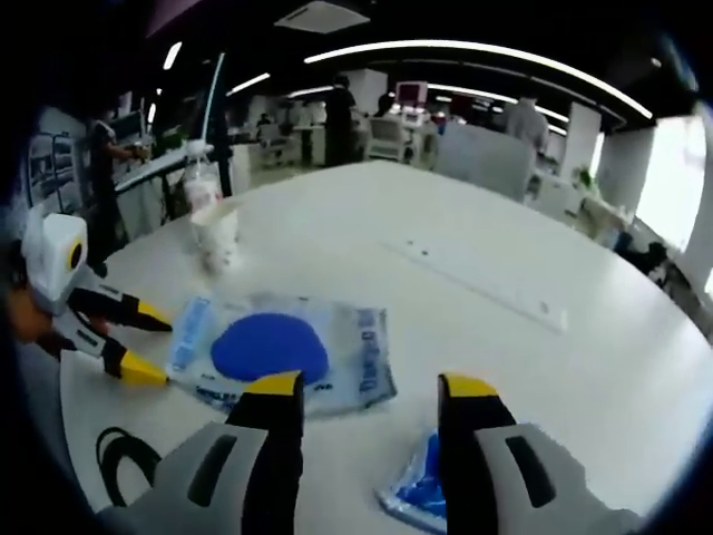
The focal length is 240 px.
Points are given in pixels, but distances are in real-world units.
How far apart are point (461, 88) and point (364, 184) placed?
535.6 centimetres

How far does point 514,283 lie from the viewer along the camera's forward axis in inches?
11.91

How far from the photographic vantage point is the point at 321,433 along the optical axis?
0.470 feet

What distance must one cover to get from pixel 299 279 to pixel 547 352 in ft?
1.033

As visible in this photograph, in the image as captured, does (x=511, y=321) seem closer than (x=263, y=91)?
Yes

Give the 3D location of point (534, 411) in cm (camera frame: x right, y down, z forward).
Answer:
(15.5, 13.0, 14.8)

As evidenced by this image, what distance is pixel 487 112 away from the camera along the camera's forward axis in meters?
2.198

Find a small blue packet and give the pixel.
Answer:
(421,490)

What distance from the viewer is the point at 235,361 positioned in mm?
171

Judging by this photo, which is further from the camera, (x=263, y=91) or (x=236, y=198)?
(x=263, y=91)

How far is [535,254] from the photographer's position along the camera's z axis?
0.381m

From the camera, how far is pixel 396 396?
17.3 cm

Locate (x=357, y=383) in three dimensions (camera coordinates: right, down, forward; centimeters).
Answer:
(-0.8, 8.7, 16.8)

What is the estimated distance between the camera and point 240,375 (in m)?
0.162

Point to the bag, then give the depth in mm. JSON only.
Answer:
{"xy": [279, 351], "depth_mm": 187}

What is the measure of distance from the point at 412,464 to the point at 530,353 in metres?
0.183

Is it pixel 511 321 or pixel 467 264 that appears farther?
pixel 467 264

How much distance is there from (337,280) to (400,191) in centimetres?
40.1

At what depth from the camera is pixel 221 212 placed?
0.917 ft
